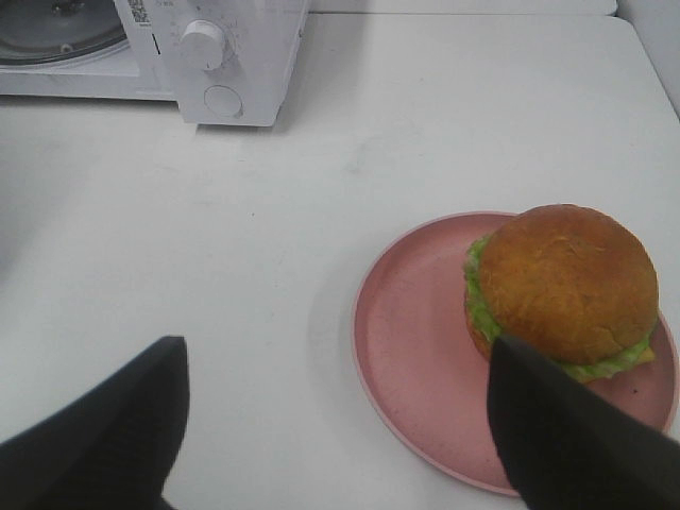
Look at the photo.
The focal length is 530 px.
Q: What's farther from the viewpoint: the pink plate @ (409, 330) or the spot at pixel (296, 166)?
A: The spot at pixel (296, 166).
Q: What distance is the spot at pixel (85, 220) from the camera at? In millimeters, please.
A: 474 mm.
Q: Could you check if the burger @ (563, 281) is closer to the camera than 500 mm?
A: Yes.
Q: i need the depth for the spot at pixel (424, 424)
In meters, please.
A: 0.343 m.
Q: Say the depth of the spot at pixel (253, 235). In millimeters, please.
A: 455 mm.
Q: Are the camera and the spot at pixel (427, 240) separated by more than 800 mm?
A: No.
